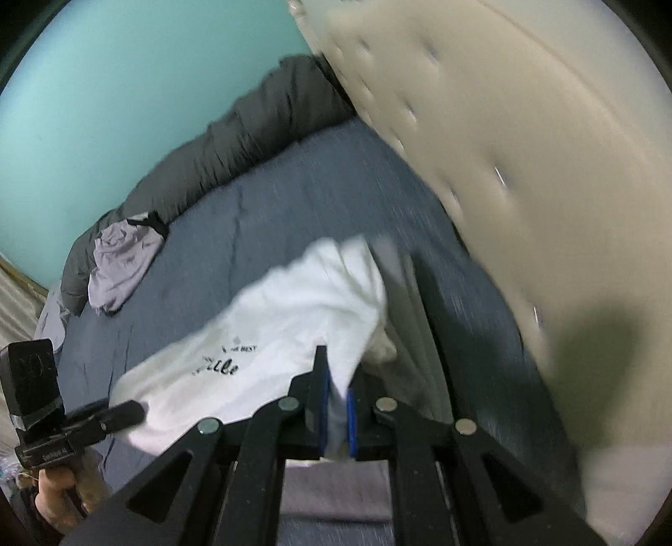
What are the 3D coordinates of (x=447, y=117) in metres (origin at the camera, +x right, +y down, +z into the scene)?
(0.114, -0.161, 0.211)

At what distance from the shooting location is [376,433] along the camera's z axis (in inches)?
2.63

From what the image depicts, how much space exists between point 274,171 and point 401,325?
62.3 centimetres

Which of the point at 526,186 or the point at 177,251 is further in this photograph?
the point at 177,251

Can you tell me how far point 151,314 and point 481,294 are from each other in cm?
75.2

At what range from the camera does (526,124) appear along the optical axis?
111mm

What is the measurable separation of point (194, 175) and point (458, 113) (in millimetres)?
834

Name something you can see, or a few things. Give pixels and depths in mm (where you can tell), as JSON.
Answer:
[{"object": "grey rolled duvet", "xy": [235, 138], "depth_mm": 666}, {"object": "crumpled lilac garment", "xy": [122, 264], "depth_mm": 733}, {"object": "white T-shirt", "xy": [273, 336]}]

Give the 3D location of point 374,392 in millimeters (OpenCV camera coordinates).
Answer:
(14, 44, 86)

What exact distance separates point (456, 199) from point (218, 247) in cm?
53.9

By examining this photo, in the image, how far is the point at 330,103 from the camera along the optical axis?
0.60 meters

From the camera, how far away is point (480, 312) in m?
0.25

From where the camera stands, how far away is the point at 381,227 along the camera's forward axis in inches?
15.48

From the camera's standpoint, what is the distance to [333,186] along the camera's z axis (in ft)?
1.70

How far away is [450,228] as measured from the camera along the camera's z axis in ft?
1.07

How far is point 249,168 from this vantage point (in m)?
0.74

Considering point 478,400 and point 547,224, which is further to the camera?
point 478,400

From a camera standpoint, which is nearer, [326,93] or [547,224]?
[547,224]
